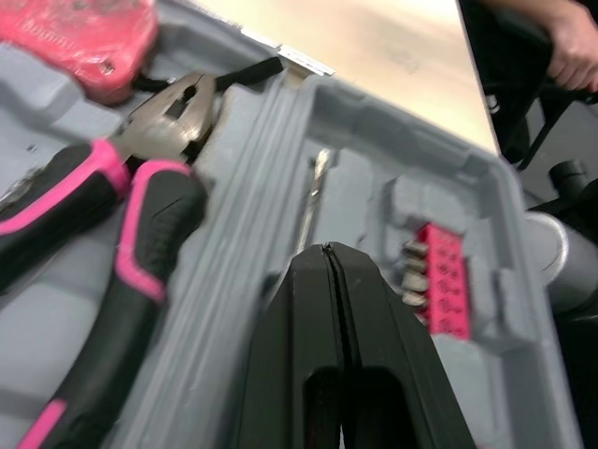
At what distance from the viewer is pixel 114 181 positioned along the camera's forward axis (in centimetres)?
11.1

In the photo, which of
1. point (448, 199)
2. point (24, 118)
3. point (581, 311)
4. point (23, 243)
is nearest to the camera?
point (23, 243)

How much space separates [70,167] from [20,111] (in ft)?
0.10

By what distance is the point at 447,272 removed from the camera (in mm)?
137

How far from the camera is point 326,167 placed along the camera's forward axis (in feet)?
0.50

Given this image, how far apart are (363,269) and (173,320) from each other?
0.05 metres

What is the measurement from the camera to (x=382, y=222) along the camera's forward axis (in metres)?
0.15

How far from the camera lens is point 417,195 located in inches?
6.12

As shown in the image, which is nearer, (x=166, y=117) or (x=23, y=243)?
(x=23, y=243)

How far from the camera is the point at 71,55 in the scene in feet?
0.42

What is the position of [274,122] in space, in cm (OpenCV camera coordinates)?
(-0.8, -4.1, 14.8)

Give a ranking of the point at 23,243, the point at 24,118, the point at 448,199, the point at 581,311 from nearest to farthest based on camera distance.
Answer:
the point at 23,243, the point at 24,118, the point at 448,199, the point at 581,311

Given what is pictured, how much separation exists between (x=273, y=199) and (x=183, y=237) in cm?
3.3

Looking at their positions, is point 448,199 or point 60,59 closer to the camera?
point 60,59

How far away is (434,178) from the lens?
0.601 feet

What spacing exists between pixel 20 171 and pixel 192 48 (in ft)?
0.33

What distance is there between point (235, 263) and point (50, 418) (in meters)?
0.06

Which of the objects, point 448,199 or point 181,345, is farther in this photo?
point 448,199

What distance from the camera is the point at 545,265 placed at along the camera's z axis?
0.27 metres

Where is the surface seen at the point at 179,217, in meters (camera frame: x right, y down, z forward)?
(-0.033, -0.002, 0.107)

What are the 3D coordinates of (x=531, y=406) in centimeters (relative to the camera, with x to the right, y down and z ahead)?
(8.0, 6.1, 12.1)

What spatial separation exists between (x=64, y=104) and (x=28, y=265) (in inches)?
2.22

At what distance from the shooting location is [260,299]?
106 millimetres
